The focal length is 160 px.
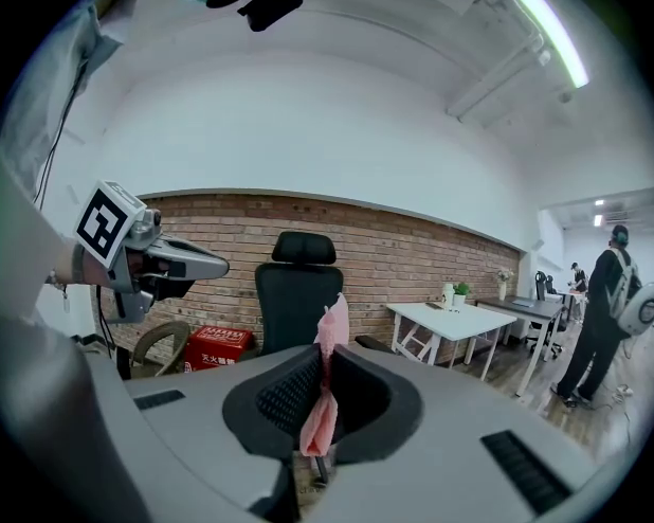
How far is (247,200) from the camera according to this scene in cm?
100.3

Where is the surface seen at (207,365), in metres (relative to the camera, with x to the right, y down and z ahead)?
(-0.752, 0.659, 0.755)

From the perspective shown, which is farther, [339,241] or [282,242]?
[339,241]

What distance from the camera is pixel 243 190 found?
0.892 metres

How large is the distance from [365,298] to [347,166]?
0.957 m

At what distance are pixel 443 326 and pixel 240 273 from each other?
1.279 metres

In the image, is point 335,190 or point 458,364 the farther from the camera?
point 458,364

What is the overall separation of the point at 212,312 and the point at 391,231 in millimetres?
1480

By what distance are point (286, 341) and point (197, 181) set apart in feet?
3.827

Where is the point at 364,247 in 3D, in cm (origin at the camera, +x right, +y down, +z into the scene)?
(28.0, -10.7, 115.9)

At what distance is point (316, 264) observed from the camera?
1090 millimetres

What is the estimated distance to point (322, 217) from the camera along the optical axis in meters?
1.099

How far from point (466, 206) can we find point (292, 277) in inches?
66.43

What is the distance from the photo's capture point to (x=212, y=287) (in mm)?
961

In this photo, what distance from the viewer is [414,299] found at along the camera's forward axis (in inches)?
49.40

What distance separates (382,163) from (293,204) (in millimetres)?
726

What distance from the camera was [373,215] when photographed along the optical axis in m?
1.170

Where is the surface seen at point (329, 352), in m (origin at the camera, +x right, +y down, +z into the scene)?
(0.002, 0.056, 0.091)

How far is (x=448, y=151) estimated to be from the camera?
45.87 inches

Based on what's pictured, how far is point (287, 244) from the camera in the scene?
860mm

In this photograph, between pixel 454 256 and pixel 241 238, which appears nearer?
pixel 241 238
